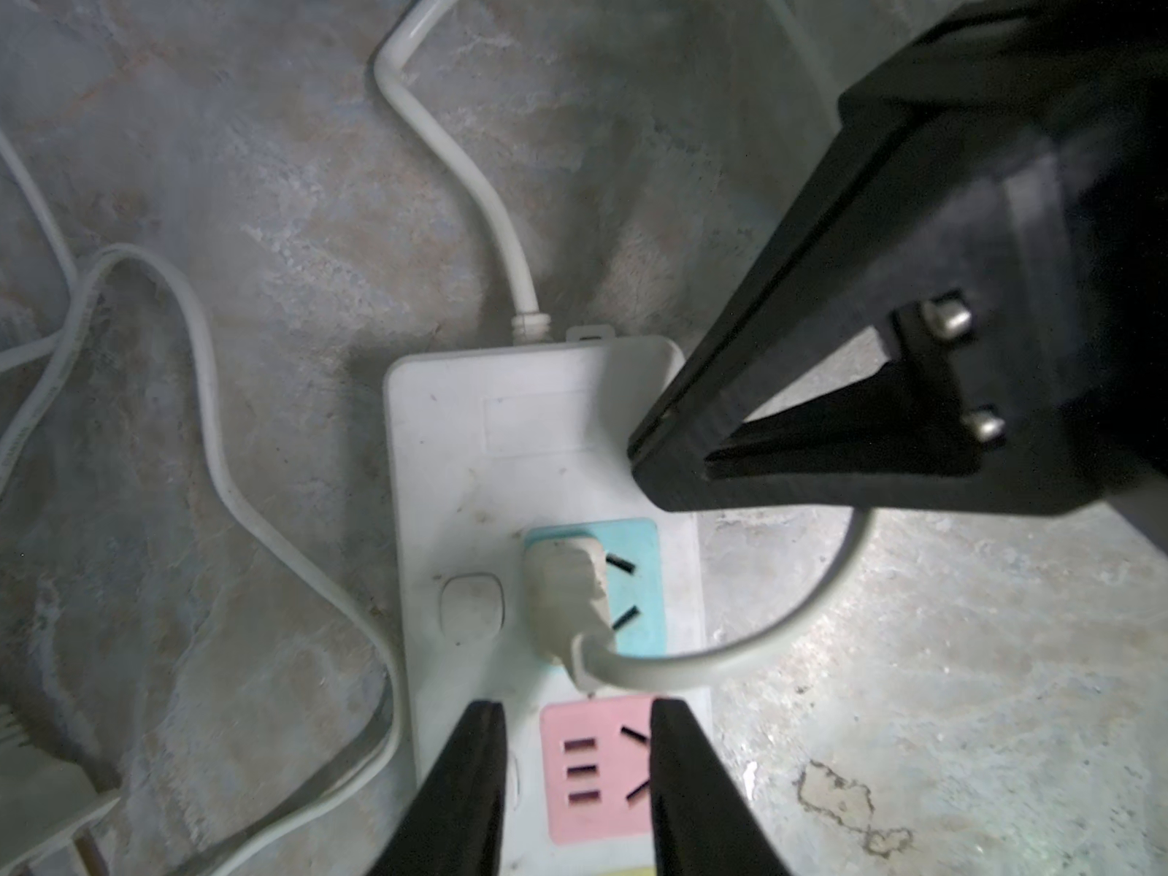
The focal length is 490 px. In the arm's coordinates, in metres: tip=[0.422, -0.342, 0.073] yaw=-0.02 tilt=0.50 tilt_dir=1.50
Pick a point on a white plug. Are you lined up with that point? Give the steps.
White plug: pixel (563, 599)
Spot straight below the gripper: (575, 661)
Gap right in the picture ~ -0.003 m
Gap up in the picture ~ 0.019 m
Picture right, in the arm's axes = (cos(yaw), sin(yaw)) = (cos(-0.02), sin(-0.02)) = (1.000, -0.020)
Picture up, in the arm's axes = (-sin(yaw), cos(yaw)) = (0.020, 1.000)
Move = gap right * picture right + gap up * picture up = -0.003 * (1.000, -0.020) + 0.019 * (0.020, 1.000) = (-0.003, 0.019) m
Goal = tip + move = (0.422, -0.342) + (-0.003, 0.019) = (0.419, -0.323) m
Length of the move = sqrt((-0.003)**2 + 0.019**2) = 0.019 m
Lined up (within 0.02 m)? 0.019 < 0.02, so yes
